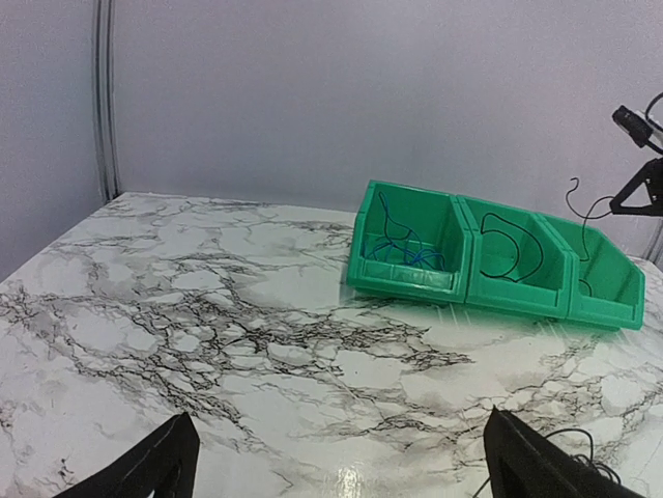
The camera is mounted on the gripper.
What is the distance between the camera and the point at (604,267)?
39 centimeters
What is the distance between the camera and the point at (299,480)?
19 centimeters
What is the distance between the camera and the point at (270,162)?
57 centimeters
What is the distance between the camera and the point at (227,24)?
46 centimeters
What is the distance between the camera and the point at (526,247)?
43 centimeters
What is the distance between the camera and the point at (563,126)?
50 centimeters
